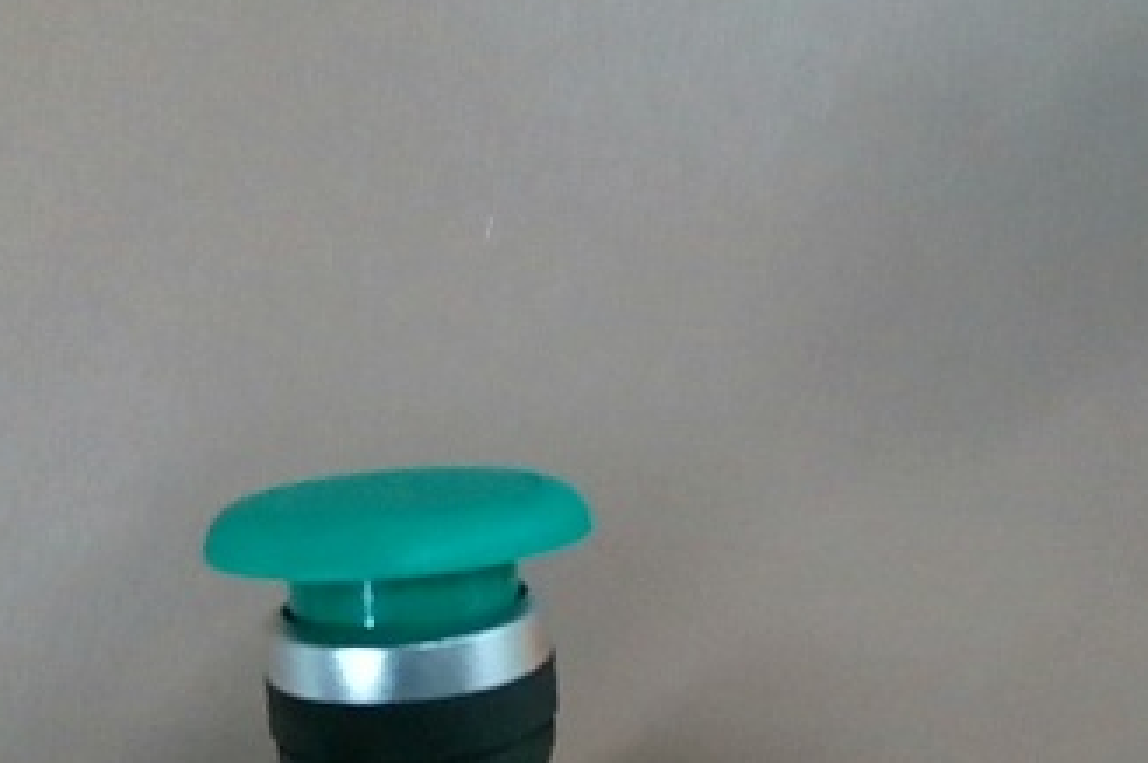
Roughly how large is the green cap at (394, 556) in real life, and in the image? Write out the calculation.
Physical size ≈ 3.6 cm
Opposite edges: (219, 570), (568, 543)
Apparent size = √((568 - 219)² + (570 - 543)²) = 350 px
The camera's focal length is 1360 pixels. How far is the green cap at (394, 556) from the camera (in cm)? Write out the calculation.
Distance from the camera = focal length × physical size / apparent size = 1360 × 3.6 / 350 = 14.0 cm
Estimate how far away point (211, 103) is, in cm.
30.2
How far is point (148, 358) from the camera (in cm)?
31.3
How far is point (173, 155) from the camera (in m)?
0.305
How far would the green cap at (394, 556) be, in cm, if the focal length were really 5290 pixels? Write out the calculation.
Distance from the camera = focal length × physical size / apparent size = 5290 × 3.6 / 350 = 54.4 cm
